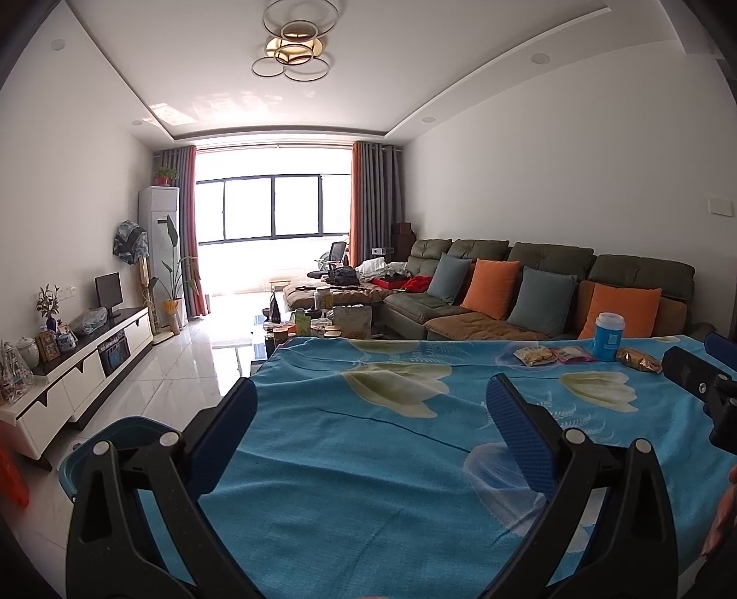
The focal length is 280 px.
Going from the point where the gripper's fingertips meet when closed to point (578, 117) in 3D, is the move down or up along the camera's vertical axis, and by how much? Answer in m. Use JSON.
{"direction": "up", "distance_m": 1.266}

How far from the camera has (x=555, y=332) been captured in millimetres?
1303

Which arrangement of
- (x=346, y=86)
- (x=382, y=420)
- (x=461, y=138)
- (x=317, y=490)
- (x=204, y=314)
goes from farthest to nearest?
(x=204, y=314), (x=461, y=138), (x=346, y=86), (x=382, y=420), (x=317, y=490)

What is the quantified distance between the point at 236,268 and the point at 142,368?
301.3cm

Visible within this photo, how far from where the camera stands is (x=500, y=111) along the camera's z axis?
196.6 centimetres

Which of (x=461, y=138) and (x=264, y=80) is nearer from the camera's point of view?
(x=264, y=80)

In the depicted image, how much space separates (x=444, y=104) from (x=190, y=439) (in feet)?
10.44

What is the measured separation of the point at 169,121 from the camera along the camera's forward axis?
6.831ft

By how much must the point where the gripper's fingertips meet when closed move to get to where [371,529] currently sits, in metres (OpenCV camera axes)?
(0.000, 0.120, 0.011)

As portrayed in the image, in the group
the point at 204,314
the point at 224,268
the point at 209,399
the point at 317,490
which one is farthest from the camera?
the point at 224,268

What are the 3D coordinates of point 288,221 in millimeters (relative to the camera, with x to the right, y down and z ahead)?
(-1511, -1350, 4811)

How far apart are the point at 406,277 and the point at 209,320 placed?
2545 millimetres

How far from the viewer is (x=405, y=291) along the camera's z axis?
2.61 meters

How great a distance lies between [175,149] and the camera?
274.1cm

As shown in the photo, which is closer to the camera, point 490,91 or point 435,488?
point 435,488

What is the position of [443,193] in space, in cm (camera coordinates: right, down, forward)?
(81.4, -118.2, 302.4)

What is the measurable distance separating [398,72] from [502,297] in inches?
80.16

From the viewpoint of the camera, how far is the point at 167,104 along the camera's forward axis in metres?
1.71

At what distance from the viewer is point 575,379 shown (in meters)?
0.31

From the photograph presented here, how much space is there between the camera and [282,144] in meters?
3.41

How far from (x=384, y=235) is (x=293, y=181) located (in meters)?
2.14

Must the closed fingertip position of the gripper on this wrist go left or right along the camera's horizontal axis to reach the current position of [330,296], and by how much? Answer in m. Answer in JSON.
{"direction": "left", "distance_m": 0.286}

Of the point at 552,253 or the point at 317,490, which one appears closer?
the point at 317,490

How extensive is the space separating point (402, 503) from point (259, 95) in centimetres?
305.1

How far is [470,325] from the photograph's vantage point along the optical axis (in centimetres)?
161.5

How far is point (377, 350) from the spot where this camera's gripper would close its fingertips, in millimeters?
329

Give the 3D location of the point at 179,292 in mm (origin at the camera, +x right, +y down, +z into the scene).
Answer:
(-2372, -46, 2888)
